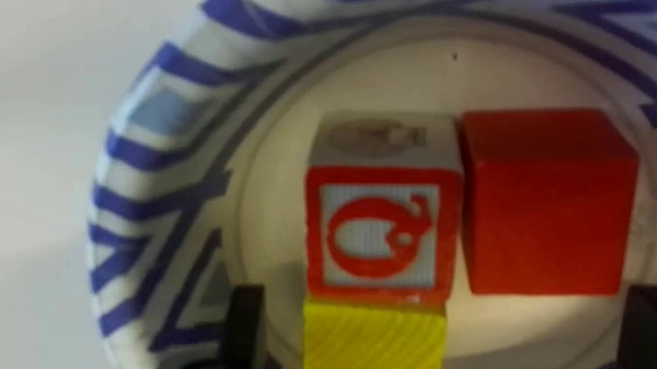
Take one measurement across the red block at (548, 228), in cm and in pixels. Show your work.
Actual size ~ 3.9 cm
Opposite edges: (548, 109), (548, 295)
Apparent size = 295 - 109 = 186 px
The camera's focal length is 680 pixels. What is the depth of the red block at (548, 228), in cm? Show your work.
Distance = focal length * actual size / apparent size = 680 * 3.9 / 186 = 14.3 cm
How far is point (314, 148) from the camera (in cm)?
13.6
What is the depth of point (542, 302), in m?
0.169
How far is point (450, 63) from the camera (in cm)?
14.4
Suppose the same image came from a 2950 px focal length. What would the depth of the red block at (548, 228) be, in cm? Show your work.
Distance = focal length * actual size / apparent size = 2950 * 3.9 / 186 = 61.9 cm
